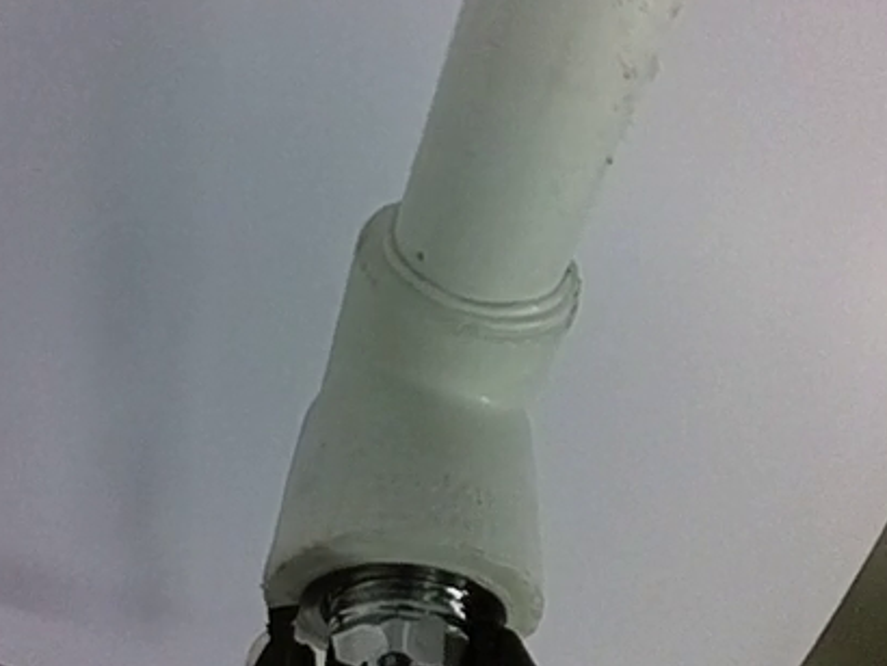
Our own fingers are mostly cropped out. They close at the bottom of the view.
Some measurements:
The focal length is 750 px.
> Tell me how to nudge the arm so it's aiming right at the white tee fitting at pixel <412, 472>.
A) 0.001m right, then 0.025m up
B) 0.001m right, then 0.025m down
A
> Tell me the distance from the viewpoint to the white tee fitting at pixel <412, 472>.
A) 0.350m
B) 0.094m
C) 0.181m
B
